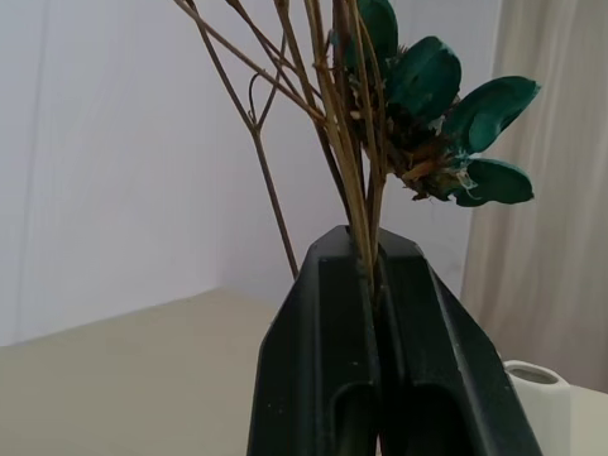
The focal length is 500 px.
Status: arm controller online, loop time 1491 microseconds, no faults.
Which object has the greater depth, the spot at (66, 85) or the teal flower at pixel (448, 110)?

spot at (66, 85)

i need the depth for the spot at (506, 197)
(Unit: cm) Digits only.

10.0

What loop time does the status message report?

1491 microseconds

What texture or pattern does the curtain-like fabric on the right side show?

Soft vertical folds

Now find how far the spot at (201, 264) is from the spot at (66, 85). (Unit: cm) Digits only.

39.1

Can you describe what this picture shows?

Black gripper jaws are at the thin brown stems of a dried arrangement with dark green petals, in front of a pale surface, a white wall and a beige curtain.

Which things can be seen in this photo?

There are dried stems, a dark green flower-like decoration, black gripper jaws, a white cup-like container, a pale surface, a white wall and a beige curtain.

